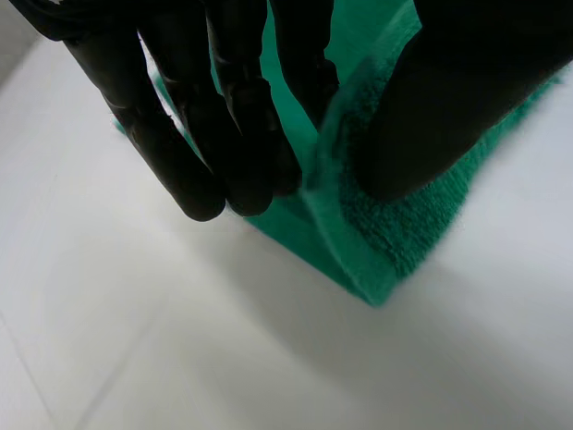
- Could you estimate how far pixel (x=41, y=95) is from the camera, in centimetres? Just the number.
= 49.8
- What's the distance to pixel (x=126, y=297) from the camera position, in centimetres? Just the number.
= 27.1
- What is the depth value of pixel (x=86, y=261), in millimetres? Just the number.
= 297
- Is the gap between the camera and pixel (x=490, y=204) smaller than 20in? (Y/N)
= Y
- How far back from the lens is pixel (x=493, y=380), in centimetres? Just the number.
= 17.4
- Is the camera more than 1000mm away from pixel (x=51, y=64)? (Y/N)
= N
